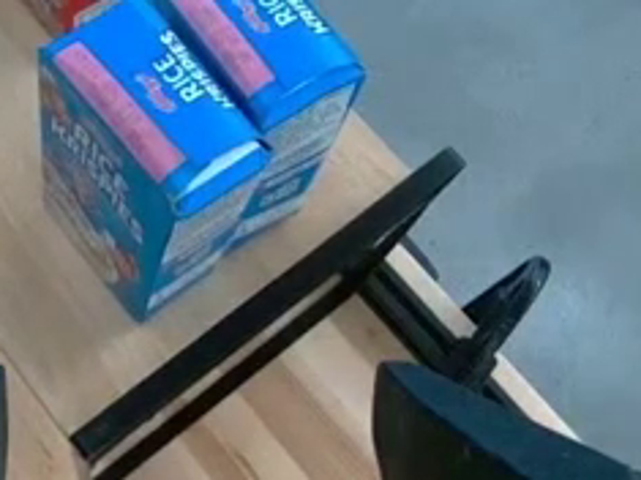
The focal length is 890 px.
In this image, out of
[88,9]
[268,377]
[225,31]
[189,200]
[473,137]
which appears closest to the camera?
[189,200]

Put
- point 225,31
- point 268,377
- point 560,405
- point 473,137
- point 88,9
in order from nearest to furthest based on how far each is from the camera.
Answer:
point 225,31 → point 88,9 → point 268,377 → point 560,405 → point 473,137

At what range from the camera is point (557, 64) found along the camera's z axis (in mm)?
1747

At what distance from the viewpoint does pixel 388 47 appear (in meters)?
1.682

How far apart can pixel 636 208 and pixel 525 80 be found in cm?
29.3

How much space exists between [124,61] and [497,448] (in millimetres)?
213

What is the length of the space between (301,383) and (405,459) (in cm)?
43.5

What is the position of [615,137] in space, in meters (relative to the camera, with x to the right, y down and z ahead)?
(0.499, -0.180, 1.710)

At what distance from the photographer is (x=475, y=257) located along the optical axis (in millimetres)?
1559

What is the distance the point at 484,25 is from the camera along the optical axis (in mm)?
1745

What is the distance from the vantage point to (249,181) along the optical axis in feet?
0.907

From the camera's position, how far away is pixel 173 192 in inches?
10.19

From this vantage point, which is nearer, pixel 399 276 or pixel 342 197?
pixel 342 197

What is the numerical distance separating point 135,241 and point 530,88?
149.7 cm

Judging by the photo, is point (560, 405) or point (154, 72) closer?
point (154, 72)

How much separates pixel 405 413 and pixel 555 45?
69.00 inches

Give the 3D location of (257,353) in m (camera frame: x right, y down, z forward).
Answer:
(-0.038, 0.065, 0.517)

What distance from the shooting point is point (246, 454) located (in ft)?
1.662

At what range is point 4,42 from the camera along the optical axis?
40.0 centimetres

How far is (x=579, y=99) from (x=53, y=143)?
1528 millimetres

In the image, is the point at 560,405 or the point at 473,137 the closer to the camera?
the point at 560,405

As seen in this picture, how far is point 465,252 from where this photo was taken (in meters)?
1.559

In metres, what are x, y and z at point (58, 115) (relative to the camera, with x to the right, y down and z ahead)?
(-0.088, -0.042, 0.290)
